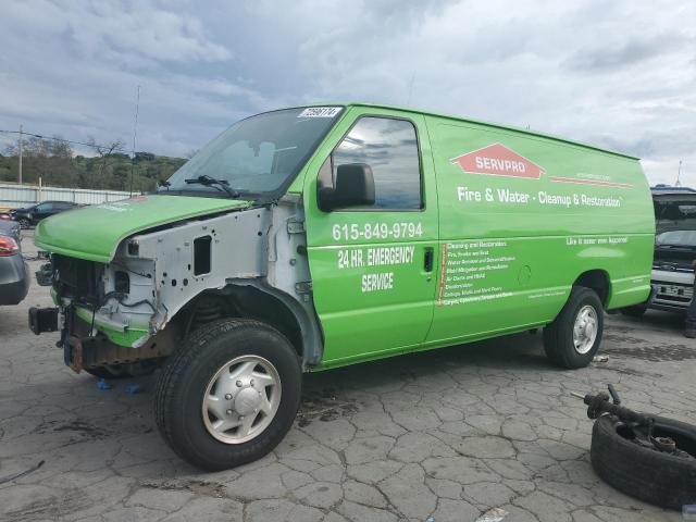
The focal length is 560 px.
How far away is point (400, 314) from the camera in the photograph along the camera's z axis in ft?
13.0

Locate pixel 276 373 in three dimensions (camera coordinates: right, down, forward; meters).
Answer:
(-0.43, 0.67, 3.33)

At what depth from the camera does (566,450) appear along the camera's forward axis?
3.67m

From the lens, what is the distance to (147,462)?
10.9 feet

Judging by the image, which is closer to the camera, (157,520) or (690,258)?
(157,520)

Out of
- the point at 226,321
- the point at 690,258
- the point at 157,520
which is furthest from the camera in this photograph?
the point at 690,258

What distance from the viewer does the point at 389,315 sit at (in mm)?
3885

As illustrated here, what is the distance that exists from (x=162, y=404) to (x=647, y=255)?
5.54m

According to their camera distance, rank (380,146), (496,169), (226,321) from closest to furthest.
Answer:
(226,321), (380,146), (496,169)

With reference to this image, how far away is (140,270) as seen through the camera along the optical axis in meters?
3.00

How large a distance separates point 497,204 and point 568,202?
1.10 m

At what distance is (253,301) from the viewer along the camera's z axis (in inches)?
142

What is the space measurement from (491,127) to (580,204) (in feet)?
4.45

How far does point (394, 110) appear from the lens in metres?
4.05

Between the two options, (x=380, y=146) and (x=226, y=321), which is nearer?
(x=226, y=321)

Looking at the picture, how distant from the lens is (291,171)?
3473mm

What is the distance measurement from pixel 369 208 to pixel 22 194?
35.9 meters

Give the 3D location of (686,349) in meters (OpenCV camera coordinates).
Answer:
(4.26, 1.11, 7.00)

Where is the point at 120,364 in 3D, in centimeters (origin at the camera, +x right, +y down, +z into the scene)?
(-158, 72, 385)

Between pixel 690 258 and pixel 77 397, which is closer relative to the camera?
pixel 77 397

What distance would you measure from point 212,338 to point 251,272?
0.45m

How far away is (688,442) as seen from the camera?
3324 mm

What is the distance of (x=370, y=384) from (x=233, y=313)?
1.76 m
